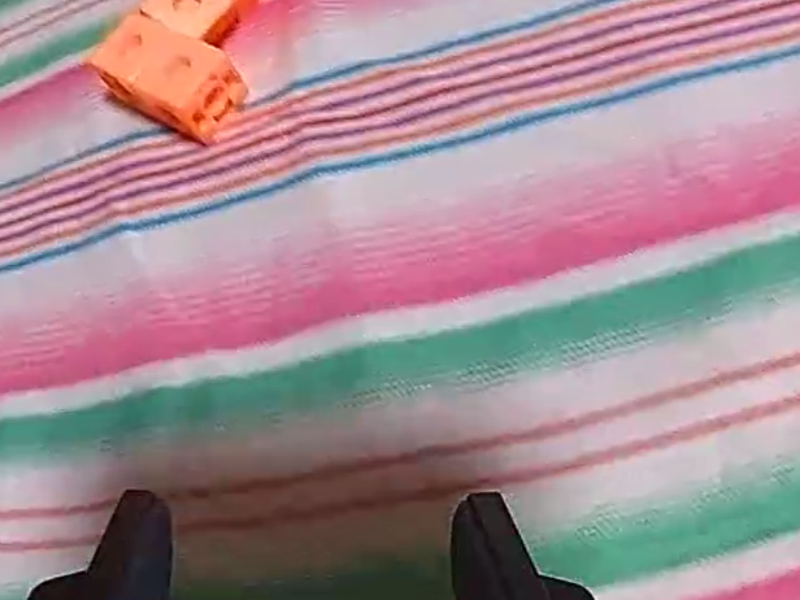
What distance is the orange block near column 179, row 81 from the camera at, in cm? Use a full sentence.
The orange block near column 179, row 81 lies at roughly 19.8 cm from the camera.
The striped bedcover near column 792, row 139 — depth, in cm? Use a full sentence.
The range from the camera to the striped bedcover near column 792, row 139 is 14.9 cm.
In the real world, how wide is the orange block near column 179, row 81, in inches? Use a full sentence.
Side to side, the width of the orange block near column 179, row 81 is about 0.9 in.
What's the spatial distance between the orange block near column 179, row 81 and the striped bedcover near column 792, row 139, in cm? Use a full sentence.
The distance of the orange block near column 179, row 81 from the striped bedcover near column 792, row 139 is about 14.8 cm.
